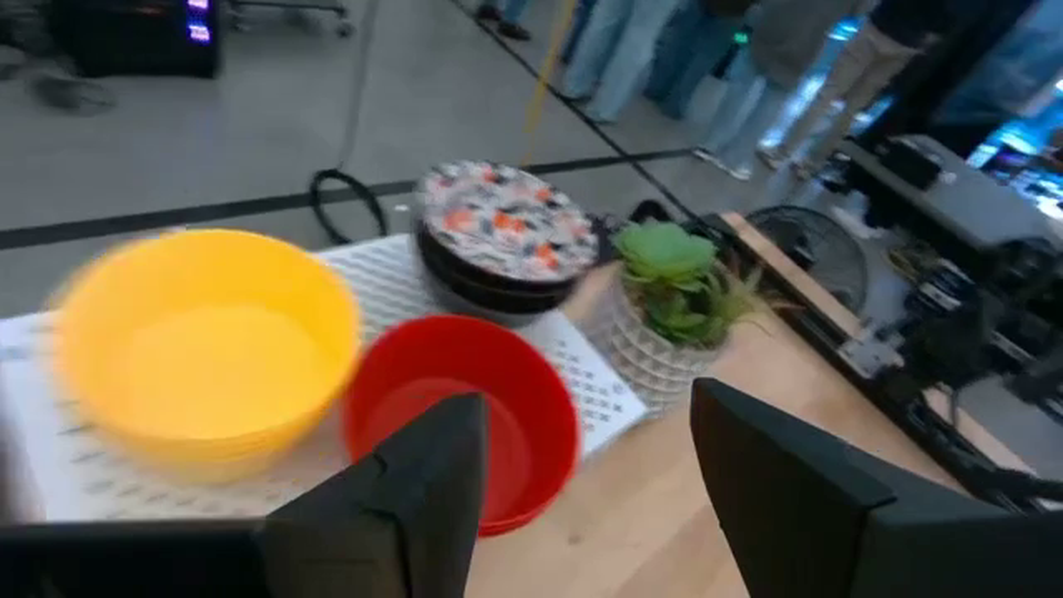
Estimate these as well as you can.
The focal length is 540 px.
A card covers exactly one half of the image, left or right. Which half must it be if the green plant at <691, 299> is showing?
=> left
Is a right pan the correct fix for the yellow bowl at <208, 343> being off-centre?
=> no
